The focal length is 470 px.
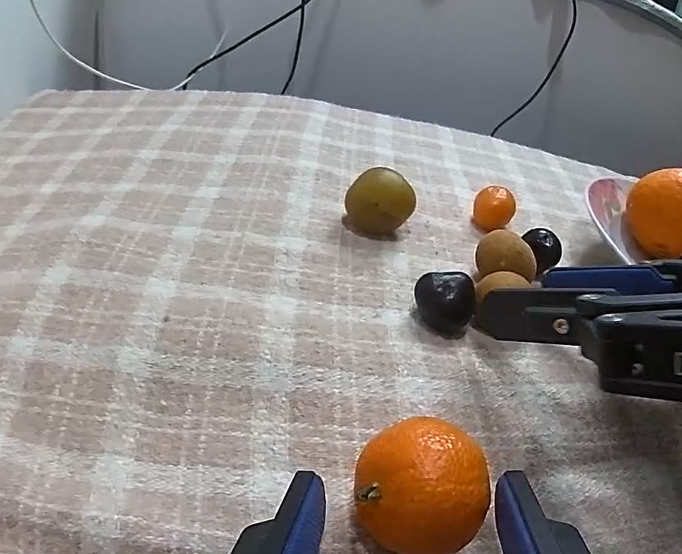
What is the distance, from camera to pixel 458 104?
1.701 feet

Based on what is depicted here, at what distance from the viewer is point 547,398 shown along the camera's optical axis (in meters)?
0.164

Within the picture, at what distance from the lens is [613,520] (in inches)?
4.95

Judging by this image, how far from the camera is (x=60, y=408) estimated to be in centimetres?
13.0

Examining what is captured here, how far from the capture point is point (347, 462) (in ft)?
0.440

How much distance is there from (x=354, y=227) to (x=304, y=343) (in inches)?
3.27

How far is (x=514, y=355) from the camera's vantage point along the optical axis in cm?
18.1

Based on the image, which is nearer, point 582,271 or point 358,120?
point 582,271

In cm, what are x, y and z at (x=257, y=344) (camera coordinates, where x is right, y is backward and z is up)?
(-3.0, -16.5, -2.3)

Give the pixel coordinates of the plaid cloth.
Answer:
[112, 327]

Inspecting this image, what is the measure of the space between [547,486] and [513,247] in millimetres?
111

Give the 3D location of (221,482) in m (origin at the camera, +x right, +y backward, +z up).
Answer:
(-0.036, -0.123, -0.057)

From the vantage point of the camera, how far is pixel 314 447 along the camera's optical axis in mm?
137

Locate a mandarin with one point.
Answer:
(423, 488)

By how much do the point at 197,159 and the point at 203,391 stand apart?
164 mm

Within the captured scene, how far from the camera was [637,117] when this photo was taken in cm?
50.2

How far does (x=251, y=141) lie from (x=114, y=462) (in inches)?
8.54

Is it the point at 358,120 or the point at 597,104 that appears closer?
the point at 358,120

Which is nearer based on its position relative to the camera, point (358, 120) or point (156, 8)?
point (358, 120)
